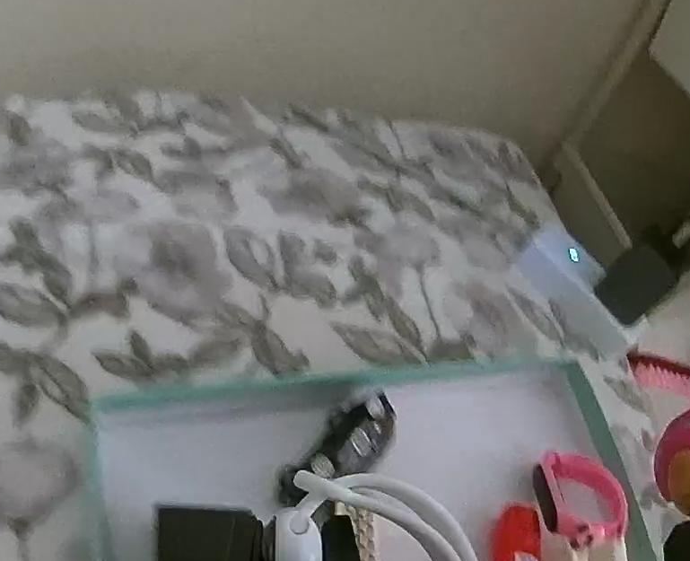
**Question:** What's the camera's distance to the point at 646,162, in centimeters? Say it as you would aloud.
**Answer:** Fifty-three centimetres

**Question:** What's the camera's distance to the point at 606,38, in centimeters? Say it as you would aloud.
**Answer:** Fifty-two centimetres

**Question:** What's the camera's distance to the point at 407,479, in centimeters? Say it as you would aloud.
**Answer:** Twenty-eight centimetres

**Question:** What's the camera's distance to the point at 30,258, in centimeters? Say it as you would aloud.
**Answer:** Thirty centimetres

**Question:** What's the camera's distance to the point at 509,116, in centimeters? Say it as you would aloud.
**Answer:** Fifty-nine centimetres

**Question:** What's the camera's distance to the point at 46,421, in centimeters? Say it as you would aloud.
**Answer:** Twenty-four centimetres

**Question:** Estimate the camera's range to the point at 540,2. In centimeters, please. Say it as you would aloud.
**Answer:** Forty-nine centimetres

